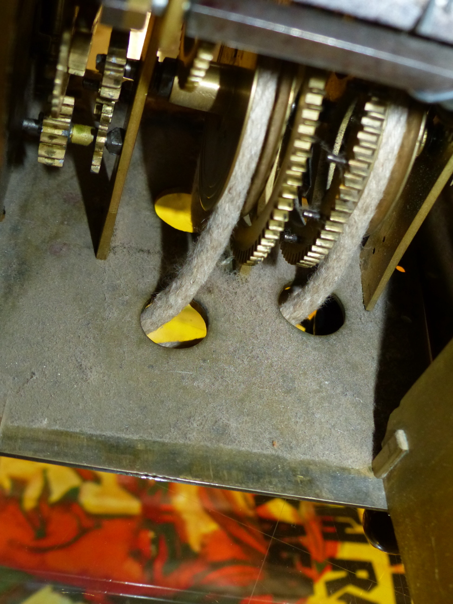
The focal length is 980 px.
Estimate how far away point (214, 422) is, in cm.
29.8
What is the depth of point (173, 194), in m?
0.359
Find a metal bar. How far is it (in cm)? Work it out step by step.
Pixel: (130, 138)
Endpoints: (101, 258), (157, 18)
Size in the image = √((157 − 101)² + (258 − 18)²) = 246 px
Real size ≈ 7.0 cm
Depth = focal length × real size ÷ size in the image = 980 × 7.0 ÷ 246 = 27.9 cm
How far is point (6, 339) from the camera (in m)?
0.296
